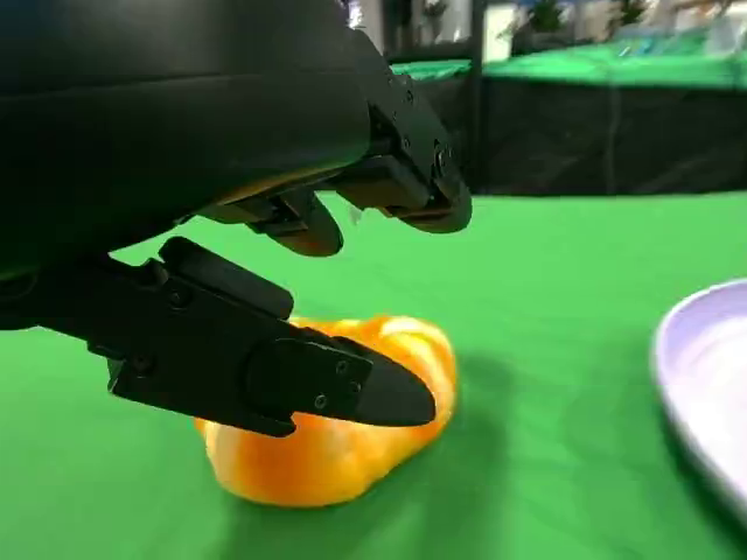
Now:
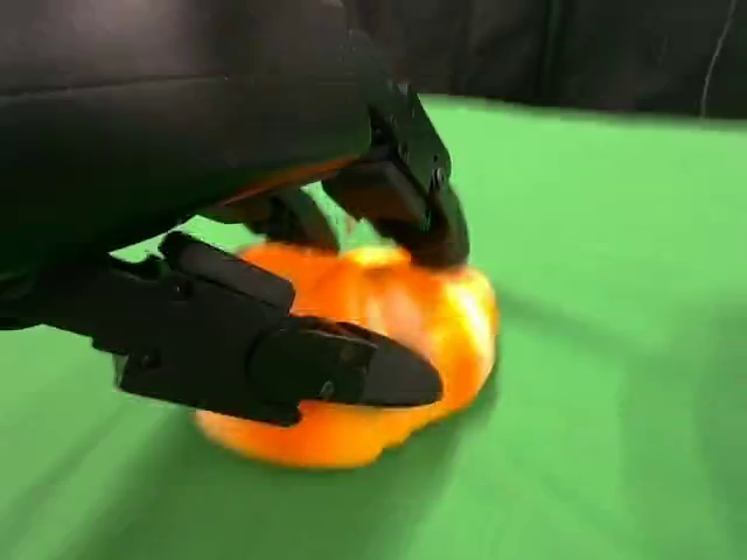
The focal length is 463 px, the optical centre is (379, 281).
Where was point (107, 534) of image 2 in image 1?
out of view
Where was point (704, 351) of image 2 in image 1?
[610, 382]
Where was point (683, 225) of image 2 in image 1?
[590, 288]
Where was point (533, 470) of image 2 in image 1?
[494, 483]
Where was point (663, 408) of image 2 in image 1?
[584, 427]
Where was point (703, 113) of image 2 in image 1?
[608, 189]
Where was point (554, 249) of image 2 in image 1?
[494, 315]
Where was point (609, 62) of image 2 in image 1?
[526, 151]
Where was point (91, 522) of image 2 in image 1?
out of view
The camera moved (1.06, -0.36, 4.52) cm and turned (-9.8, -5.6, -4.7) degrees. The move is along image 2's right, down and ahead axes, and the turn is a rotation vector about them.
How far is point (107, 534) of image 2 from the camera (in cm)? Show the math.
Match in image 1: out of view, so can't triangulate
Depth by eye ≈ 11.7 cm
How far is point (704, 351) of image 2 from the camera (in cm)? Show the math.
Match in image 1: (610, 382)
Lens distortion: small
With the camera's turn undone = (610, 382) rotated by (9.8, 5.6, 4.7) degrees = (656, 325)
Disparity in x = 656 - 704 = -48 px
Pixels from centre = 656 - 379 = 277 px
Depth = (focal length × move right - pixels from centre × move ahead) / disparity = (463 × 1.06 - 277 × 4.52) / (-48) = (490.78 - 1252.04) / (-48) = -761.26 / (-48) = 15.9 cm
